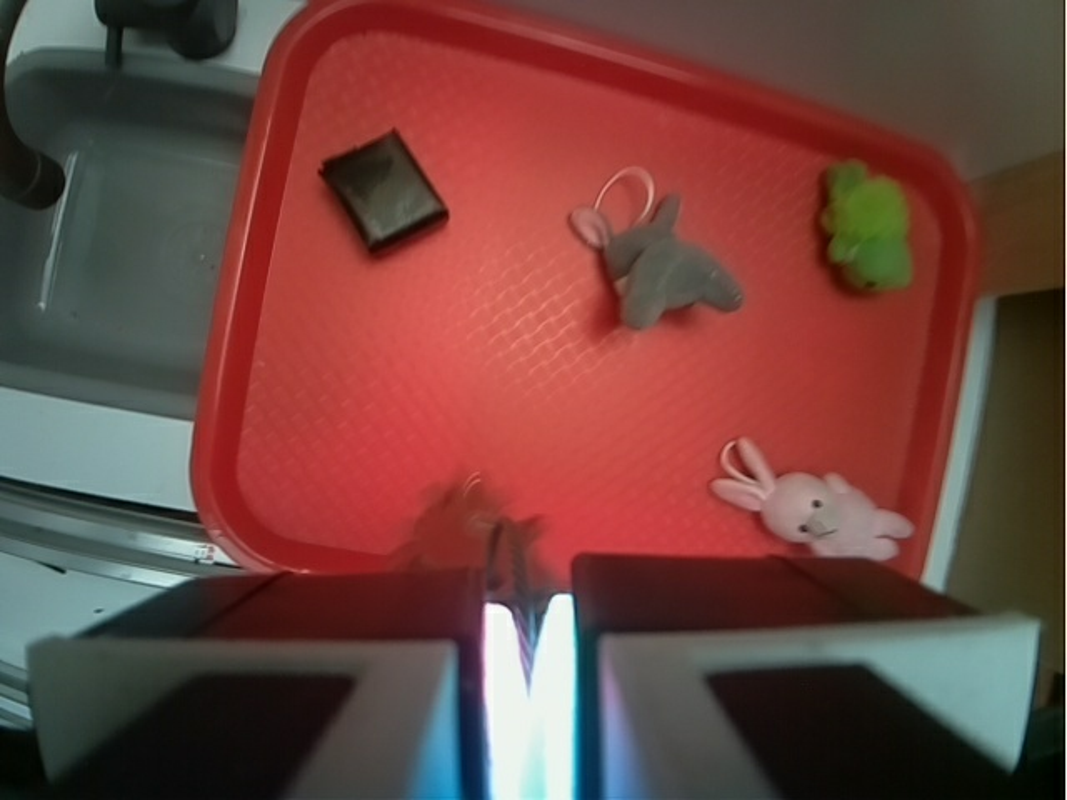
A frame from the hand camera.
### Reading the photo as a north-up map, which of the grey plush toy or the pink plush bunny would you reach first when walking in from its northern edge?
the grey plush toy

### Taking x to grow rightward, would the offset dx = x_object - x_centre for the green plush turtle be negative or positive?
positive

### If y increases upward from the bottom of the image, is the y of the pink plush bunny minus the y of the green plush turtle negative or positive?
negative

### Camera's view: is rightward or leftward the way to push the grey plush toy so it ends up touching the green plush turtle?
rightward

